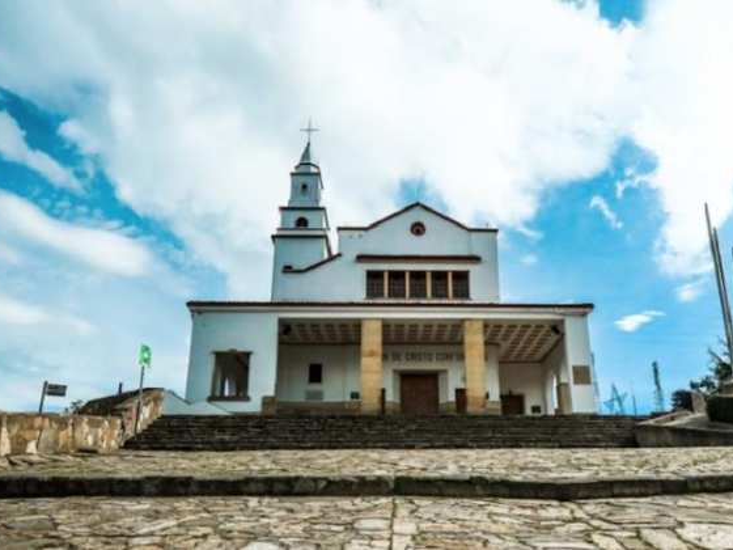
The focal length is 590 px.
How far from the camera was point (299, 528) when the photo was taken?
3.59 metres

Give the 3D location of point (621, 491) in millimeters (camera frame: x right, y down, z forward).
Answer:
(2090, 1781, 4791)

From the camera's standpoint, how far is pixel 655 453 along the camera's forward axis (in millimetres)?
9442

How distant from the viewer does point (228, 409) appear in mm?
19728

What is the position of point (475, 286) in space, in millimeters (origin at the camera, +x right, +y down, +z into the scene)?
(4607, 485, 24758)

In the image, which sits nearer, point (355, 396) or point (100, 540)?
point (100, 540)

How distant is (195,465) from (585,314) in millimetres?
16157

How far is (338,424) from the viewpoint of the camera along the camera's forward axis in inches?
623

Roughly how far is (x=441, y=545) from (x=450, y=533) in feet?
1.09

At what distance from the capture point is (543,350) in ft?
84.2

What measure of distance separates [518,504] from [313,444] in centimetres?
970

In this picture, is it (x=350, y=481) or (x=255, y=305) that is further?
(x=255, y=305)

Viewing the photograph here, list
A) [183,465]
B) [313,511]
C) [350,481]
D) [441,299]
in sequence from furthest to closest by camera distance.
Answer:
[441,299] > [183,465] > [350,481] > [313,511]

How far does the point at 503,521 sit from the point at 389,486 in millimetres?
1504

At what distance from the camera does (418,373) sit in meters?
24.8

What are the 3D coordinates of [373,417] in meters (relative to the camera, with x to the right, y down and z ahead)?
(0.21, 4.01, 16.66)

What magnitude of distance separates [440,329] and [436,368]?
7.66ft

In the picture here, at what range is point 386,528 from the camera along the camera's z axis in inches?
139

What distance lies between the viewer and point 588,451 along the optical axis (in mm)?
10981

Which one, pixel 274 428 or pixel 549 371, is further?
pixel 549 371

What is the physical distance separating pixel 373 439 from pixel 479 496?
31.9 feet

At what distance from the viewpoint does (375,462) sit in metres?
8.34

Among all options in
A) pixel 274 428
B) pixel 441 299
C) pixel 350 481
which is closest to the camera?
pixel 350 481
